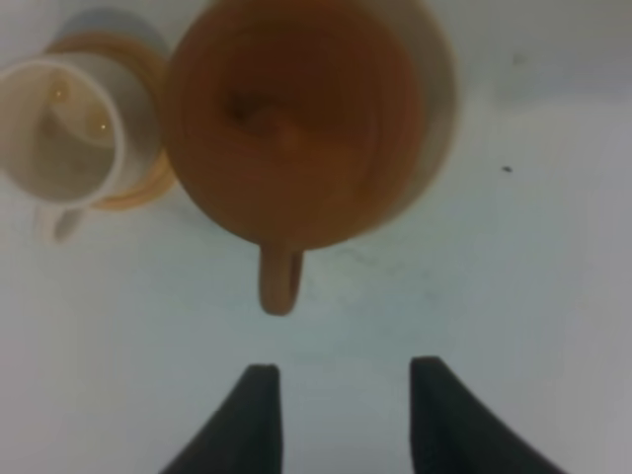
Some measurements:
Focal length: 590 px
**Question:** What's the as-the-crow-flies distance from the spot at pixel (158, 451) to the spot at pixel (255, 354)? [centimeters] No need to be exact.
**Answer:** 8 cm.

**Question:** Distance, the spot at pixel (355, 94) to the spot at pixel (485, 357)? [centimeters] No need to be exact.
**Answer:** 15 cm.

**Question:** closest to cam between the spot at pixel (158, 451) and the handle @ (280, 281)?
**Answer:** The handle @ (280, 281).

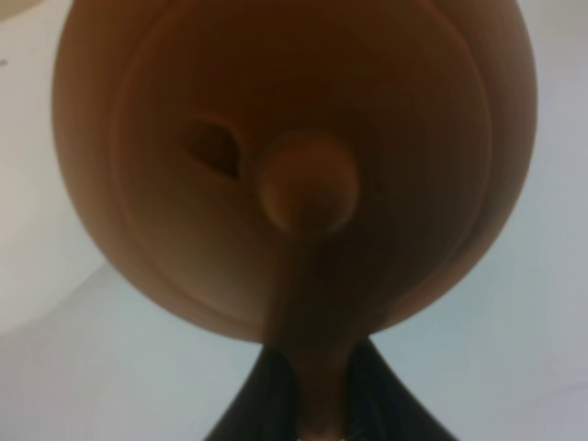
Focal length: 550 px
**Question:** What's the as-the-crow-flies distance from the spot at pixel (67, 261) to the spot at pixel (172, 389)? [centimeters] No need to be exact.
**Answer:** 9 cm.

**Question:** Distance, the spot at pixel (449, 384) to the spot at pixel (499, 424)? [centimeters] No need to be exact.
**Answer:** 3 cm.

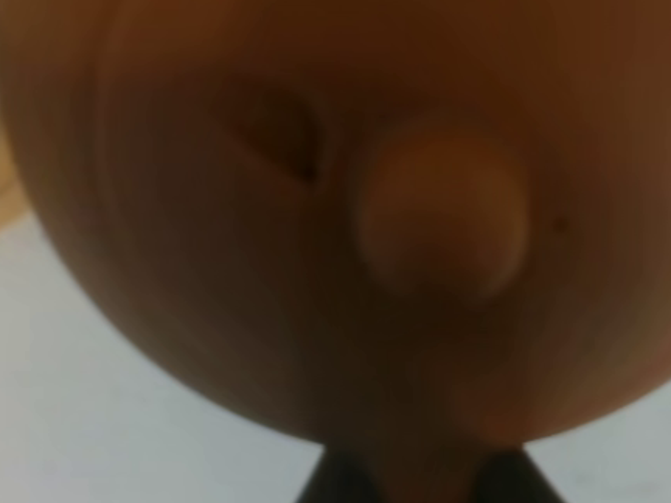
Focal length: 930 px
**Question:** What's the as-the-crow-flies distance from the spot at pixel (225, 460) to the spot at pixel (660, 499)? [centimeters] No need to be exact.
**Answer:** 9 cm.

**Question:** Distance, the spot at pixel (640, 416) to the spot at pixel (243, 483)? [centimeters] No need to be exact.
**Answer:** 9 cm.

